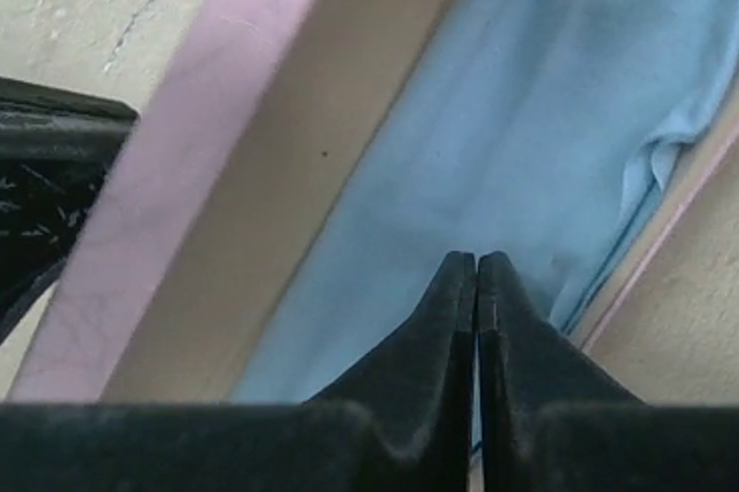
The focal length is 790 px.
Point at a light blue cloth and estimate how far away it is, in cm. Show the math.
Pixel: (583, 55)
Edges: (383, 127), (613, 267)
Apparent span = sqrt((613 - 383)**2 + (267 - 127)**2) = 269 px
Physical span ~ 5.4 cm
Distance = focal length * physical span / apparent span = 790 * 5.4 / 269 = 15.9 cm
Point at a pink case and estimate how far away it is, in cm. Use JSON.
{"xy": [290, 69], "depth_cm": 10.5}
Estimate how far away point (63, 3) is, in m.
0.18
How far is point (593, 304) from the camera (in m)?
0.16
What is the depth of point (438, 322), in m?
0.11
